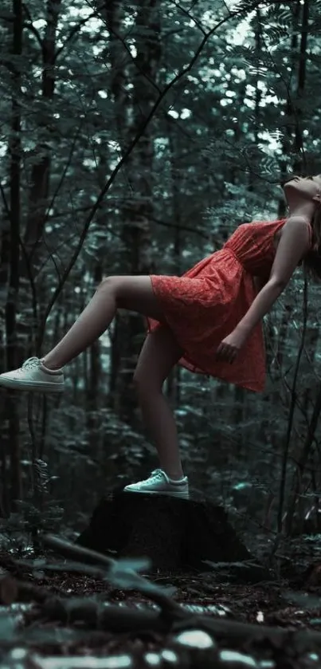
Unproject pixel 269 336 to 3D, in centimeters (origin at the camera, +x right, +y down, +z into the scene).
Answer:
(80, 1, 529)

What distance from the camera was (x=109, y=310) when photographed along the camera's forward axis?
3502mm

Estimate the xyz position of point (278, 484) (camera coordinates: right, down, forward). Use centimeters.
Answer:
(115, 146, 702)

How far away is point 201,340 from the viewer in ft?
11.8

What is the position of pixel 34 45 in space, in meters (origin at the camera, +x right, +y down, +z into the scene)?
(-1.19, -2.74, 6.83)

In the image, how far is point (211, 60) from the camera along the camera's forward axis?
614cm

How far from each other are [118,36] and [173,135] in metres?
5.54

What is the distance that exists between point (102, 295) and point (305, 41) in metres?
2.28

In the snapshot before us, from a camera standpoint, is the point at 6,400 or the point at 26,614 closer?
the point at 26,614

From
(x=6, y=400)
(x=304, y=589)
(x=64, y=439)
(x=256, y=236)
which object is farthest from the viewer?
(x=64, y=439)

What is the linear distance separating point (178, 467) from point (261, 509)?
191 inches

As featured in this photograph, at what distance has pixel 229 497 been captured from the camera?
23.1 feet

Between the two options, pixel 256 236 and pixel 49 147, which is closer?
pixel 256 236

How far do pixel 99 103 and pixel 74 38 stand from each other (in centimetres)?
96

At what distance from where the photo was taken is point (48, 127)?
16.3ft

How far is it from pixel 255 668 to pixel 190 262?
770cm

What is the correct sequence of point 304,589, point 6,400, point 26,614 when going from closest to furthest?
1. point 26,614
2. point 304,589
3. point 6,400

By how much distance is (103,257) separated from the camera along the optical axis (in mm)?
9711

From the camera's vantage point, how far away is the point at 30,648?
4.88 ft

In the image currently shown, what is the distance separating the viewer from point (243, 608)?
2.45 meters

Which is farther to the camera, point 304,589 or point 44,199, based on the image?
point 44,199

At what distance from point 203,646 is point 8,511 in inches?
171

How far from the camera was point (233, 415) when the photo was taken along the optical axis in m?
8.78
